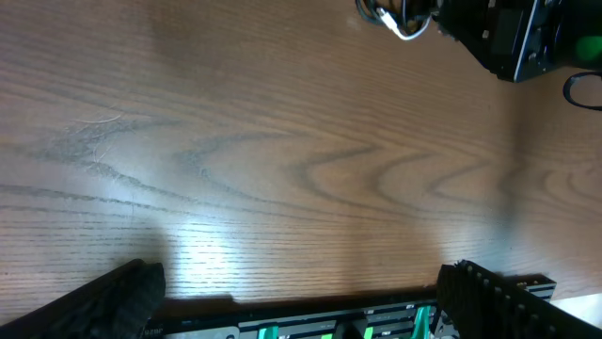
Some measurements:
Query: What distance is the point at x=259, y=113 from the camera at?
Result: It's roughly 11.6 inches from the lens.
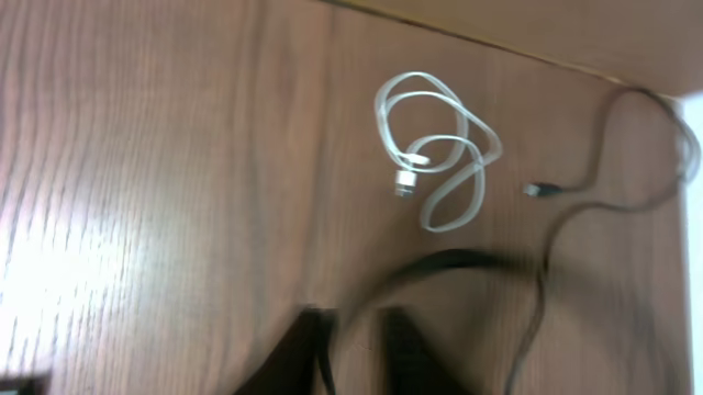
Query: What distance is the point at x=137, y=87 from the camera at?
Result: It's roughly 11.5 inches from the lens.
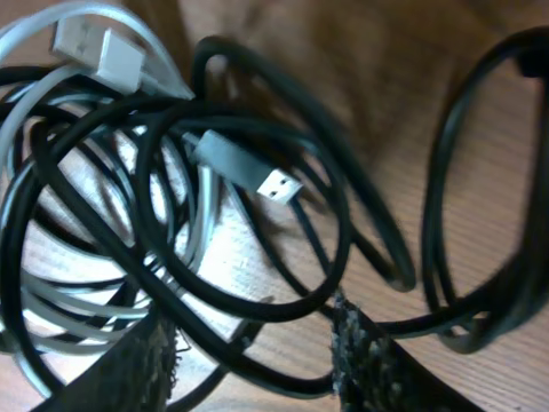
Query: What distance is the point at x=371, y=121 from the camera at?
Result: It's roughly 5.6 inches from the lens.
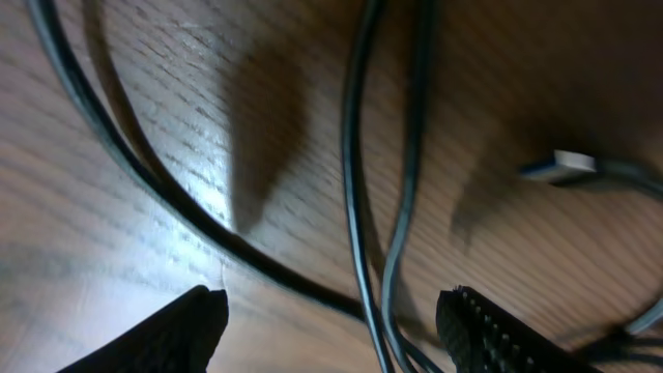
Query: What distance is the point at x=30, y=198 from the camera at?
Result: It's roughly 3.8 inches from the lens.
